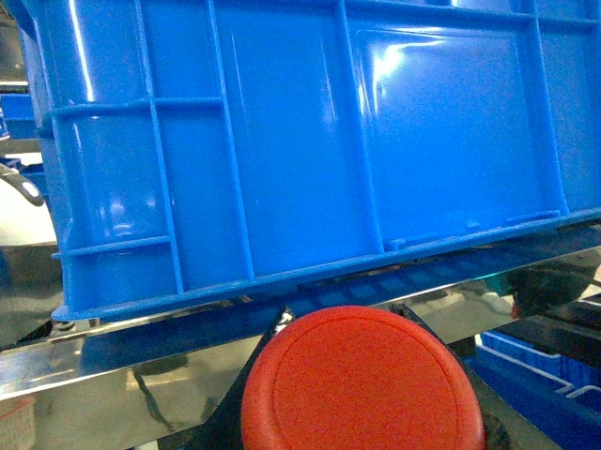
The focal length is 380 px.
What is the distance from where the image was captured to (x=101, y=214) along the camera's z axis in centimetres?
12.4

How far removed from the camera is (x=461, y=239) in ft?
0.591

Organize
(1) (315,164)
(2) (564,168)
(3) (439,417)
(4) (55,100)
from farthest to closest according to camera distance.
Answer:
(2) (564,168) > (1) (315,164) > (4) (55,100) > (3) (439,417)

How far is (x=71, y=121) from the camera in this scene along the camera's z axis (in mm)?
114

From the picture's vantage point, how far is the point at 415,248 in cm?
15.0

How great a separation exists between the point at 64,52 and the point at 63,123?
0.025 meters

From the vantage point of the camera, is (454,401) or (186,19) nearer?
(454,401)

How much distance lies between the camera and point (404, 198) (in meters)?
0.157

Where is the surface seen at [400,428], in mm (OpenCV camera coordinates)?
(15, 32, 60)

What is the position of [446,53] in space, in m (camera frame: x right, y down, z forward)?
(0.062, -0.080, 0.171)

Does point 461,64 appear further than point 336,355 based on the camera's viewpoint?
Yes

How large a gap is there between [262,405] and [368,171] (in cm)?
10.9

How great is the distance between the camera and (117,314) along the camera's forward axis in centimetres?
11.9

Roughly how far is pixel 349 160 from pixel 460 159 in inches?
2.23

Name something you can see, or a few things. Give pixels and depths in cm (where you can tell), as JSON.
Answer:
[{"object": "shiny metal shelf rail", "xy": [141, 375]}, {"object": "red button", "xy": [362, 384], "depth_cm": 6.7}]

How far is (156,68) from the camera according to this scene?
0.404 ft

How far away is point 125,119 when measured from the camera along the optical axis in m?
0.119

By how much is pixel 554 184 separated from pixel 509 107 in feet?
0.152
